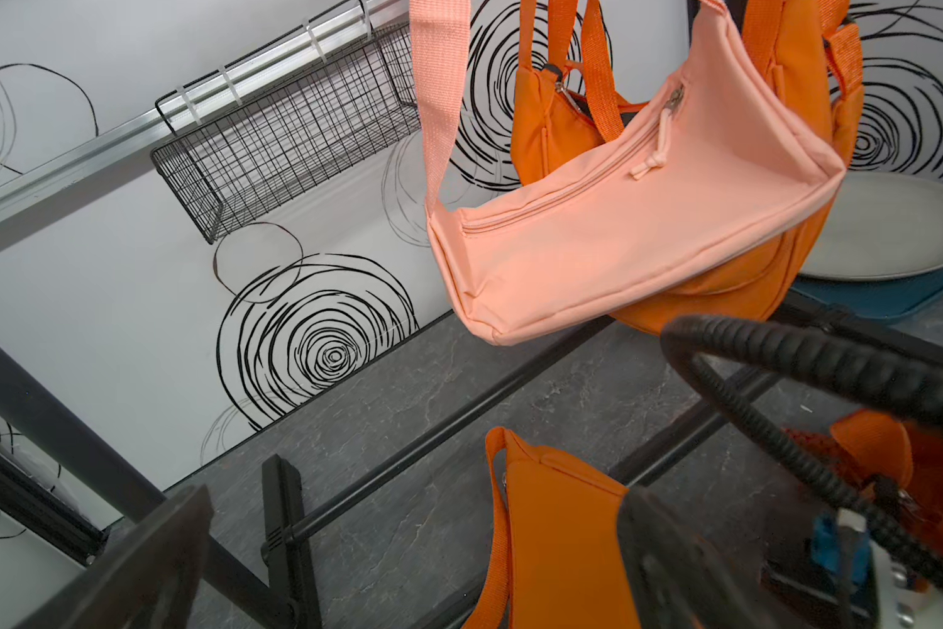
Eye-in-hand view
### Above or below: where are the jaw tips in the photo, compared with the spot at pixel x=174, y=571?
Above

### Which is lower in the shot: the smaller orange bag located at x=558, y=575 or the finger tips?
The smaller orange bag located at x=558, y=575

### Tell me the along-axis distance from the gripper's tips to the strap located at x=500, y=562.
131mm

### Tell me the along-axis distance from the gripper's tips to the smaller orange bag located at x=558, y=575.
114mm

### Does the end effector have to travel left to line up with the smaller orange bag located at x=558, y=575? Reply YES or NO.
NO

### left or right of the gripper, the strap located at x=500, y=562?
Right

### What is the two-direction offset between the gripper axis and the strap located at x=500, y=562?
Right 67mm; down 255mm

